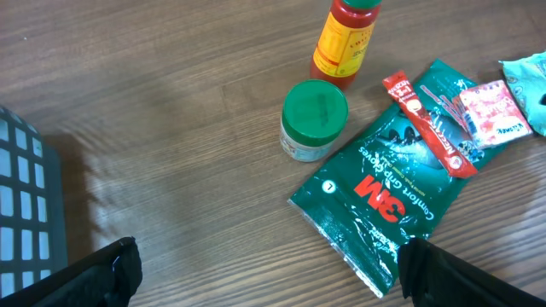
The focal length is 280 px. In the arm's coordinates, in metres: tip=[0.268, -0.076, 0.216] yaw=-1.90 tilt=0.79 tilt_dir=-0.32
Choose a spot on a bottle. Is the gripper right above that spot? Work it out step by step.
Bottle: pixel (342, 46)
Going straight down, the gripper lands at: (273, 250)
Error right in the picture ~ 0.069 m
Error up in the picture ~ 0.202 m
Picture right, in the arm's axes = (cos(yaw), sin(yaw)) = (cos(-1.90), sin(-1.90)) = (-0.323, -0.946)
Picture up, in the arm's axes = (-sin(yaw), cos(yaw)) = (0.946, -0.323)
Move = error right * picture right + error up * picture up = 0.069 * (-0.323, -0.946) + 0.202 * (0.946, -0.323) = (0.169, -0.131) m
New position = tip + move = (0.268, -0.076) + (0.169, -0.131) = (0.437, -0.207) m
Length of the move = sqrt(0.169**2 + (-0.131)**2) = 0.214 m
Lined up (within 0.02 m)? 0.214 >= 0.02, so no
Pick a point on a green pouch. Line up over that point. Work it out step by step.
Green pouch: pixel (374, 199)
Going straight down, the gripper lands at: (273, 250)
Error right in the picture ~ 0.114 m
Error up in the picture ~ 0.056 m
Picture right, in the arm's axes = (cos(yaw), sin(yaw)) = (cos(-1.90), sin(-1.90)) = (-0.323, -0.946)
Picture up, in the arm's axes = (-sin(yaw), cos(yaw)) = (0.946, -0.323)
Move = error right * picture right + error up * picture up = 0.114 * (-0.323, -0.946) + 0.056 * (0.946, -0.323) = (0.016, -0.126) m
New position = tip + move = (0.268, -0.076) + (0.016, -0.126) = (0.284, -0.202) m
Length of the move = sqrt(0.016**2 + (-0.126)**2) = 0.127 m
Lined up to begin with (within 0.02 m)? 0.127 >= 0.02, so no
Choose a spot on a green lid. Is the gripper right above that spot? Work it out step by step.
Green lid: pixel (316, 110)
Going straight down, the gripper lands at: (273, 250)
Error right in the picture ~ 0.041 m
Error up in the picture ~ 0.133 m
Picture right, in the arm's axes = (cos(yaw), sin(yaw)) = (cos(-1.90), sin(-1.90)) = (-0.323, -0.946)
Picture up, in the arm's axes = (-sin(yaw), cos(yaw)) = (0.946, -0.323)
Move = error right * picture right + error up * picture up = 0.041 * (-0.323, -0.946) + 0.133 * (0.946, -0.323) = (0.113, -0.082) m
New position = tip + move = (0.268, -0.076) + (0.113, -0.082) = (0.381, -0.158) m
Length of the move = sqrt(0.113**2 + (-0.082)**2) = 0.140 m
Lined up (within 0.02 m)? 0.140 >= 0.02, so no
